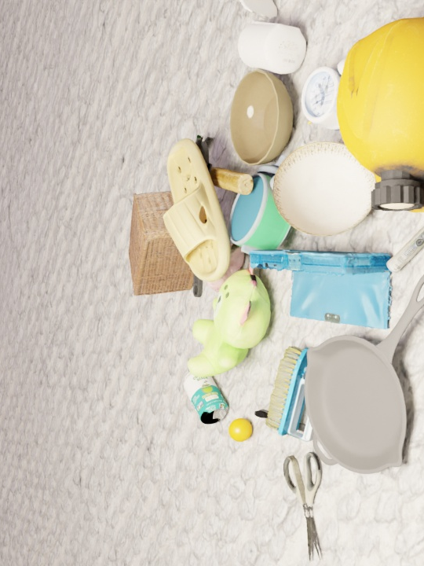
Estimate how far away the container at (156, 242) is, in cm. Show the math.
Edge pixels: (152, 192), (165, 292)
Actual span parallel to the image plane ≈ 19.1 cm
Span in the image = √((165 − 152)² + (292 − 192)²) = 101 px
Focal length ≈ 720 px
Distance = focal length × actual span / span in the image = 720 × 19.1 / 101 = 136.2 cm
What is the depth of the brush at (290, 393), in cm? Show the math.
Edge pixels: (290, 346), (293, 437)
Actual span parallel to the image plane ≈ 13.8 cm
Span in the image = √((293 − 290)² + (437 − 346)²) = 91 px
Distance = focal length × actual span / span in the image = 720 × 13.8 / 91 = 109.2 cm
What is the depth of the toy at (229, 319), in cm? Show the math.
Edge pixels: (263, 282), (193, 377)
Actual span parallel to the image plane ≈ 19.7 cm
Span in the image = √((263 − 193)² + (377 − 282)²) = 118 px
Distance = focal length × actual span / span in the image = 720 × 19.7 / 118 = 120.2 cm
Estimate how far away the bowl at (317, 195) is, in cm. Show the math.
Edge pixels: (272, 186), (375, 186)
Actual span parallel to the image plane ≈ 14.7 cm
Span in the image = 375 − 272 = 103 px
Distance = focal length × actual span / span in the image = 720 × 14.7 / 103 = 102.8 cm
